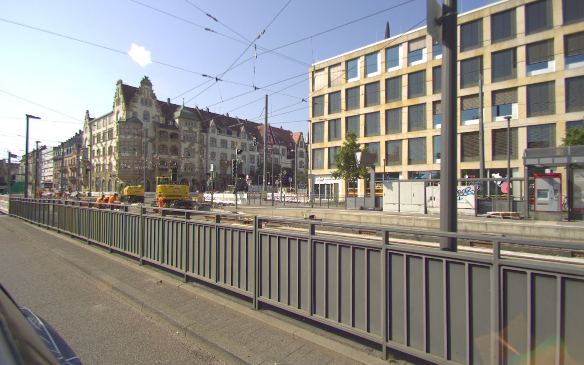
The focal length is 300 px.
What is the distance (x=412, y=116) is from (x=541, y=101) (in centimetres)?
1143

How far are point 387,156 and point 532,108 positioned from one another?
1413 cm

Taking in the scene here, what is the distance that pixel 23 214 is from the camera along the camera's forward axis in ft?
41.6

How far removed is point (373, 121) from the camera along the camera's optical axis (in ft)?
125

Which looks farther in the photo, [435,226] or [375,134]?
[375,134]

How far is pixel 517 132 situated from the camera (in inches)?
1120

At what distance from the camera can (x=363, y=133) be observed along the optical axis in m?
38.7

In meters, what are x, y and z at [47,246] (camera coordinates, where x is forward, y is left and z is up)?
(7.15, 5.64, -1.49)

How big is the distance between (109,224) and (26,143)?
11.7 metres

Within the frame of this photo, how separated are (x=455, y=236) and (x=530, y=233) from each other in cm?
225

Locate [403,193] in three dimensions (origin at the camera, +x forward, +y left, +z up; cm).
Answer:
(1717, -656, -64)

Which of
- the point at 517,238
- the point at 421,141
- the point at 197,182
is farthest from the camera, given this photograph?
the point at 197,182

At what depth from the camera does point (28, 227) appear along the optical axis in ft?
35.9

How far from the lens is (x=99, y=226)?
21.0ft

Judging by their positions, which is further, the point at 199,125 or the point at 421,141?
the point at 199,125

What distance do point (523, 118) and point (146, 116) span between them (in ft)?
215

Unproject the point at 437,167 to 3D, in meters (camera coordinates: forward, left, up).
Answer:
(32.67, -16.12, 1.43)

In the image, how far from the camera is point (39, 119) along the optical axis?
1406cm

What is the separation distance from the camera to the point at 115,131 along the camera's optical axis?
219 feet

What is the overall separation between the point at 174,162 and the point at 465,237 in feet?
219

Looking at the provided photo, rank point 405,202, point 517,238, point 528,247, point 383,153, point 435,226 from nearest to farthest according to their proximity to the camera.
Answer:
point 528,247 → point 517,238 → point 435,226 → point 405,202 → point 383,153

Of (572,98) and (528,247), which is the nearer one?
(528,247)

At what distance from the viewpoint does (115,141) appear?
6647cm
